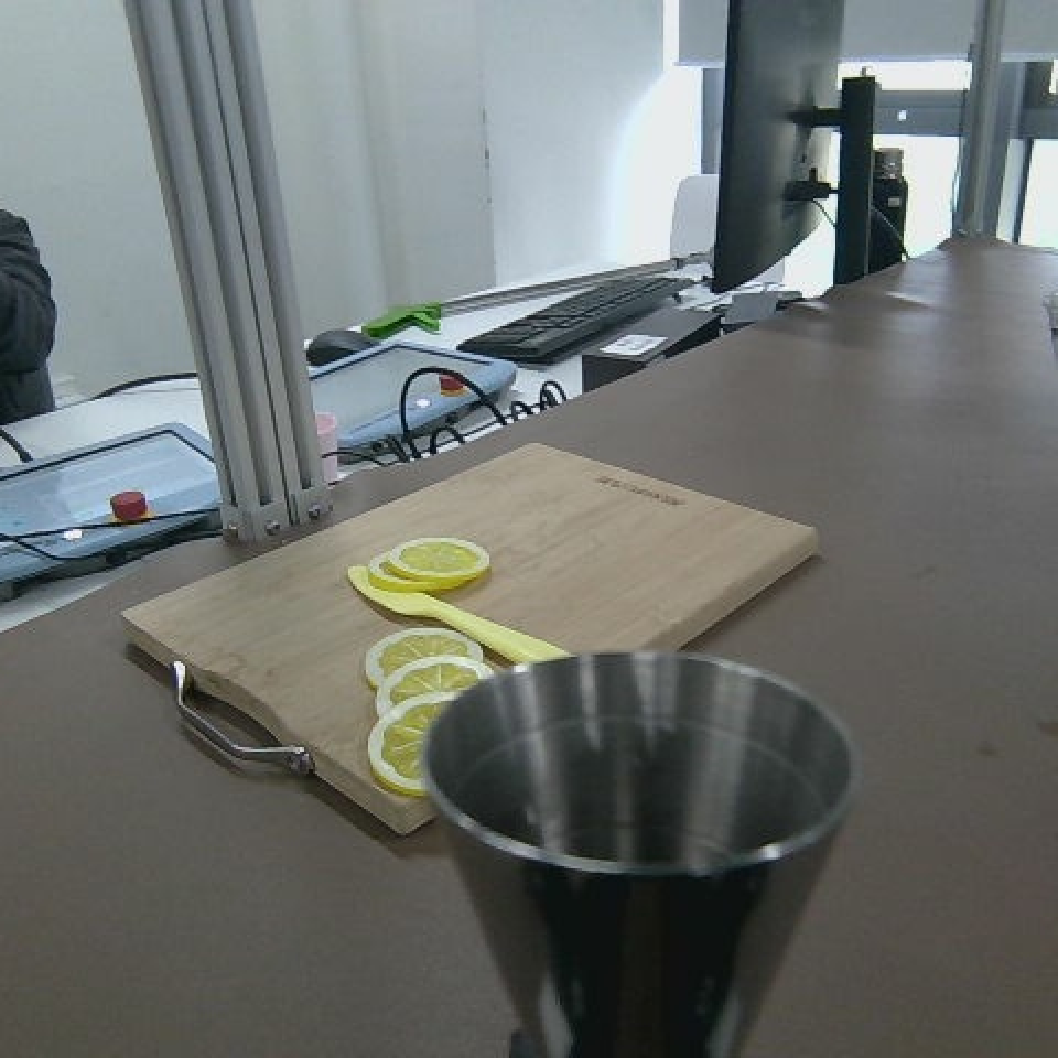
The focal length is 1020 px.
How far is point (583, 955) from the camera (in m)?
0.102
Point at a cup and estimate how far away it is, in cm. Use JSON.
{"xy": [642, 805], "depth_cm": 13.9}
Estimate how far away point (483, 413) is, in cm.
118.0
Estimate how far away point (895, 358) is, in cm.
97.8
